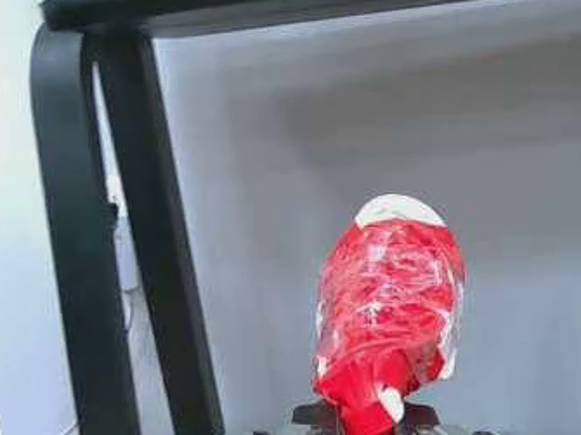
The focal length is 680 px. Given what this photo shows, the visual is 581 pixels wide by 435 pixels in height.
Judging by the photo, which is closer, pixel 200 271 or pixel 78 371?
pixel 78 371

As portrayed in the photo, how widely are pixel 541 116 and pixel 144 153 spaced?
38.0 centimetres

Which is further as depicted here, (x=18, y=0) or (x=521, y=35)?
(x=18, y=0)

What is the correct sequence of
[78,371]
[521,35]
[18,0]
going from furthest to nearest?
[18,0]
[521,35]
[78,371]

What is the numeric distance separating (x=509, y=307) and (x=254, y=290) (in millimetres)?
280

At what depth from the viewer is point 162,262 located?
24.52 inches

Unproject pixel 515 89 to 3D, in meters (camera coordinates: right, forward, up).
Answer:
(0.220, 0.658, 0.125)

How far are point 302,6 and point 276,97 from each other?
0.240 m

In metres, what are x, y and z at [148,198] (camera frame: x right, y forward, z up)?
(-0.125, 0.609, 0.016)

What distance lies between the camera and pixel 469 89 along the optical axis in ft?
2.186

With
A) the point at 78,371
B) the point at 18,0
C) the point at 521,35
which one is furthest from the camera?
the point at 18,0

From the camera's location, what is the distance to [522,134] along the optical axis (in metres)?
0.668

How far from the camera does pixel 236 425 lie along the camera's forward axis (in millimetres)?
810

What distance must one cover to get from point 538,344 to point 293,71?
0.389 metres

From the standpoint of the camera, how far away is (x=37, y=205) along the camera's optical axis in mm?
788

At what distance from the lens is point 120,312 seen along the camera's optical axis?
1.595 feet

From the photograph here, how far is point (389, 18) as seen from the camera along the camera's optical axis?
664mm

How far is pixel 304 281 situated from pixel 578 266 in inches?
11.46

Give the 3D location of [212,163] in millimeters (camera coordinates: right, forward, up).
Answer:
(-82, 736, 57)

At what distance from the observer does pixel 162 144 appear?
60.6cm

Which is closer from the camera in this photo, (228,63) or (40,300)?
(228,63)

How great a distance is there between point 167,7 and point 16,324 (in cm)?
55.7

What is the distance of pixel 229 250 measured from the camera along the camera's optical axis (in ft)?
2.483
